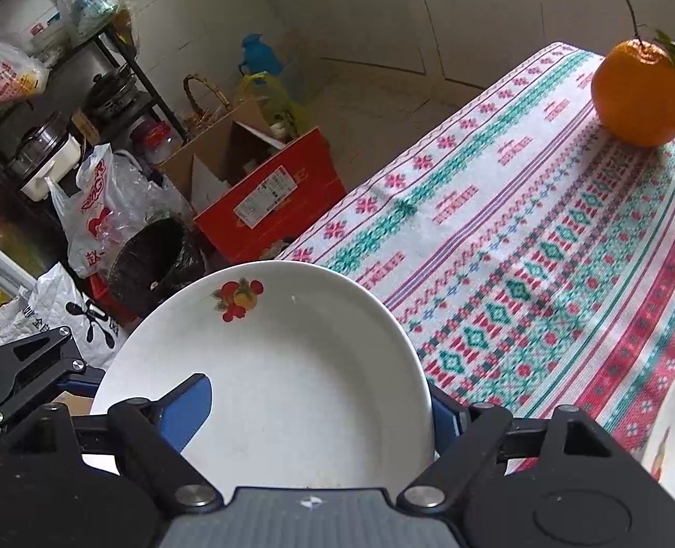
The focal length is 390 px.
So how far is point (601, 386) from point (38, 129)? Measure in millimeters. Leave out the unit.
Answer: 1402
Quick one: depth of the patterned tablecloth near (558, 258)? Measure in millimeters. Leave out the unit.
Answer: 199
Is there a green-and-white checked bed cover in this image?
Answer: no
I need the actual distance from point (533, 193) to point (600, 317), not the on-screen one. Measure in millimeters. Leave out the unit.
Answer: 96
